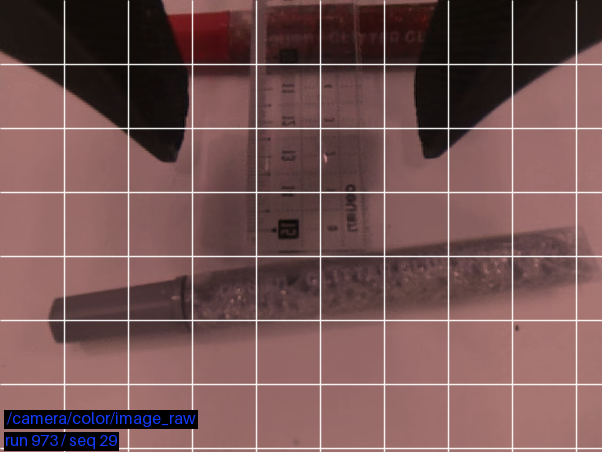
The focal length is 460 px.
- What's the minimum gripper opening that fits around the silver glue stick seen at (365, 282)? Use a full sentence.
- Side to side, the width of the silver glue stick seen at (365, 282) is about 1.3 cm.
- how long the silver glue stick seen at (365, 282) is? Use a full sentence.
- Measured end to end, the silver glue stick seen at (365, 282) is approximately 12.9 cm.
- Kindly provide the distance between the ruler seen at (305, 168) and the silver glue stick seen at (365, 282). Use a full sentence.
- The actual distance between the ruler seen at (305, 168) and the silver glue stick seen at (365, 282) is close to 3.2 cm.
